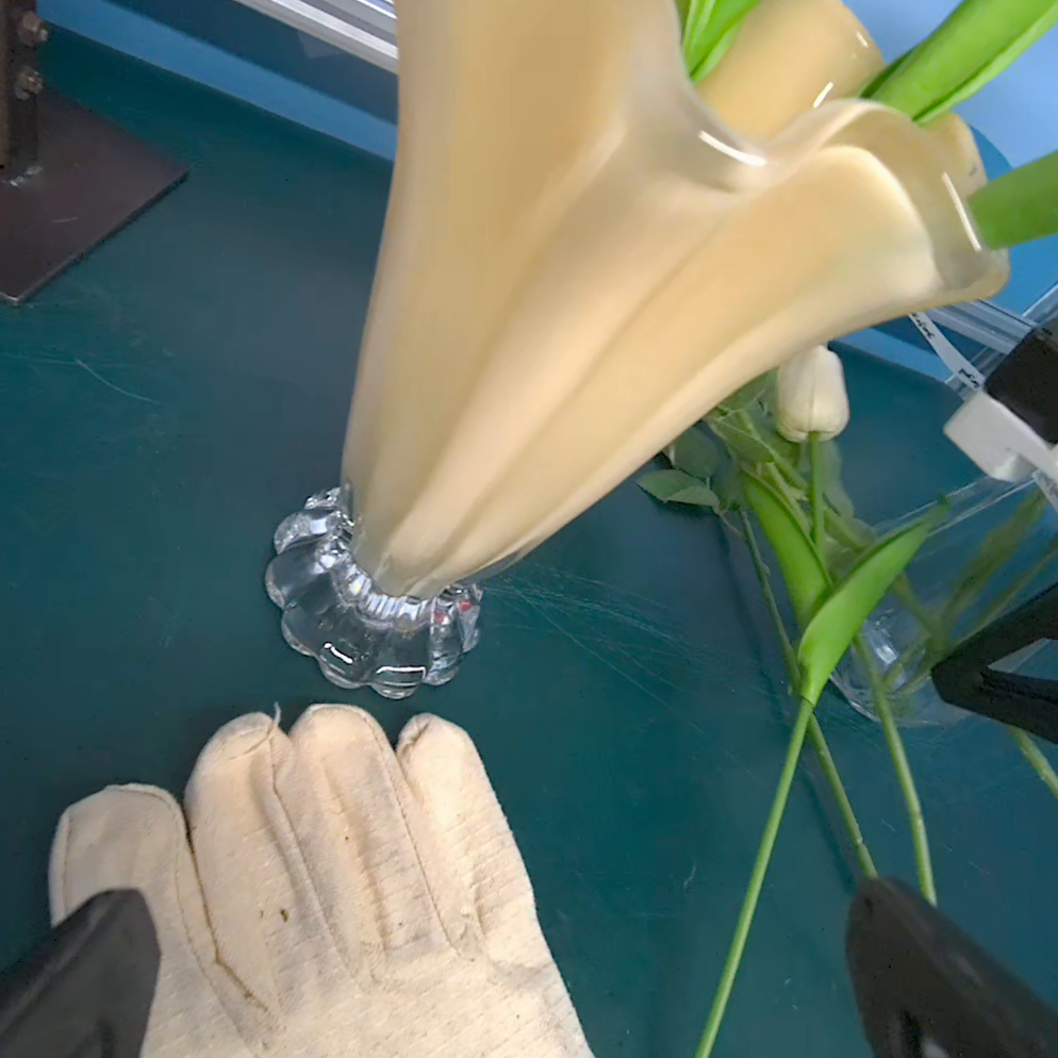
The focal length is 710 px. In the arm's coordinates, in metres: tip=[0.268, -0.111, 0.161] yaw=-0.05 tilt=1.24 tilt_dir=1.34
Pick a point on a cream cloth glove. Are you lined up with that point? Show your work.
Cream cloth glove: at (352, 947)
Going straight down, the gripper lands at: (268, 1023)
Error right in the image ≈ 0.020 m
Error up in the image ≈ 0.017 m
Image right, in the arm's axes = (cos(yaw), sin(yaw)) = (cos(-0.05), sin(-0.05)) = (0.999, -0.050)
Image up, in the arm's axes = (-sin(yaw), cos(yaw)) = (0.050, 0.999)
Move = error right · image right + error up · image up = 0.020 · (0.999, -0.050) + 0.017 · (0.050, 0.999) = (0.021, 0.016) m
New position = tip + move = (0.268, -0.111) + (0.021, 0.016) = (0.289, -0.095) m
Distance to move = √(0.021² + 0.016²) = 0.026 m
Lined up (within 0.02 m)? 0.026 ≥ 0.02, so no
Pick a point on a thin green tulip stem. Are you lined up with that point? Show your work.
Thin green tulip stem: at (799, 730)
Going straight down, the gripper lands at: (268, 1023)
Error right in the image ≈ 0.227 m
Error up in the image ≈ 0.118 m
Image right, in the arm's axes = (cos(yaw), sin(yaw)) = (cos(-0.05), sin(-0.05)) = (0.999, -0.050)
Image up, in the arm's axes = (-sin(yaw), cos(yaw)) = (0.050, 0.999)
Move = error right · image right + error up · image up = 0.227 · (0.999, -0.050) + 0.118 · (0.050, 0.999) = (0.233, 0.107) m
New position = tip + move = (0.268, -0.111) + (0.233, 0.107) = (0.501, -0.004) m
Distance to move = √(0.233² + 0.107²) = 0.256 m
Lined up (within 0.02 m)? 0.256 ≥ 0.02, so no
